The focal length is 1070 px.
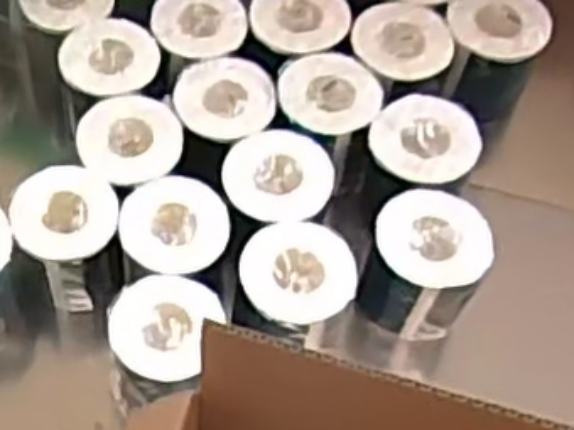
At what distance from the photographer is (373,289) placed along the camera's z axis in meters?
0.999

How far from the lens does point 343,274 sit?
93.8 centimetres

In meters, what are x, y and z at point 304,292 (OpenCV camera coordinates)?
(0.014, 0.066, 0.927)

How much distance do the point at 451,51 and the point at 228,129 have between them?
0.776 ft

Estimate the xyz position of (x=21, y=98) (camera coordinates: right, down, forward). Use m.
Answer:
(-0.320, -0.142, 1.269)

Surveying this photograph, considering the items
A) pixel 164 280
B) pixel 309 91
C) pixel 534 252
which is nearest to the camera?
pixel 164 280

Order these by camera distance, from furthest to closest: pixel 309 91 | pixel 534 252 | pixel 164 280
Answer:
1. pixel 534 252
2. pixel 309 91
3. pixel 164 280

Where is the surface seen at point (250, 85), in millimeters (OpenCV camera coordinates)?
(-36, -124, 1033)

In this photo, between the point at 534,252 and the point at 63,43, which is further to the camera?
the point at 534,252

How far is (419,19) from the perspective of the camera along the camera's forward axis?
1099mm

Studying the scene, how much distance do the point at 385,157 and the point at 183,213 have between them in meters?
0.189

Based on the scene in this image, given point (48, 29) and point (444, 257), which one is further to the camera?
point (48, 29)

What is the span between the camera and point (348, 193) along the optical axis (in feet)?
3.520

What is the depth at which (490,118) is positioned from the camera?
3.729 feet

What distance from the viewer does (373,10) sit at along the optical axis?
1.113m

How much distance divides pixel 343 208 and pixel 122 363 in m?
0.303

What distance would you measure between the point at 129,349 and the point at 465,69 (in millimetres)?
445

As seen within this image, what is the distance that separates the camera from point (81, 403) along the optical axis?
1057 mm

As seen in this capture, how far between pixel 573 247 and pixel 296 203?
458 millimetres

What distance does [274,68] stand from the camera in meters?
1.045

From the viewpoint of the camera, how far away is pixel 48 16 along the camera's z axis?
106.1 cm

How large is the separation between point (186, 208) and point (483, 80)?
1.098ft

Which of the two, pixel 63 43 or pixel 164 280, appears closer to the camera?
pixel 164 280
